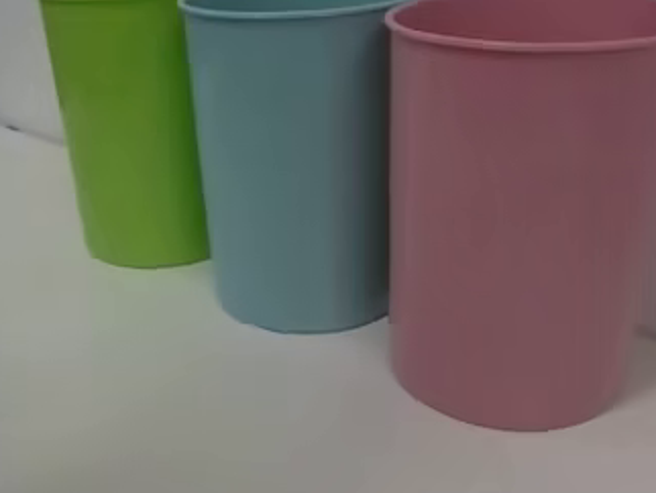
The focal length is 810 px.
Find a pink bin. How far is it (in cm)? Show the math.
Location: (528, 172)
Edge pixels: (392, 209), (654, 209)
Span in the image = 654 - 392 = 262 px
Physical span ~ 14.0 cm
Depth = focal length * physical span / span in the image = 810 * 14.0 / 262 = 43.3 cm
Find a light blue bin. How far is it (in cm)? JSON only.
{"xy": [290, 108], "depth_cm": 49.5}
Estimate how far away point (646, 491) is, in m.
0.43
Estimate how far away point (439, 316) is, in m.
0.47
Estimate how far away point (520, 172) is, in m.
0.40
